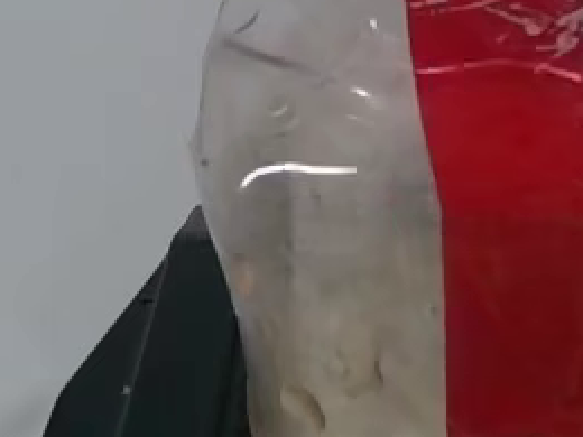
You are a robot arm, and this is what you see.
line length the spot at pixel (196,400) to the spot at pixel (227,343) (centimeters):
0.5
the spot at pixel (328,346) depth (from camera) (centimeters):
6.3
camera range to the spot at pixel (541,236) (centimeters):
5.8
estimated depth of the spot at pixel (169,384) (centimeters):
6.5
the spot at pixel (196,400) distance to camera (centimeters):
6.3
the spot at pixel (227,343) z distance from camera (centimeters):
6.7
estimated depth of the spot at pixel (458,404) (centimeters):
6.2
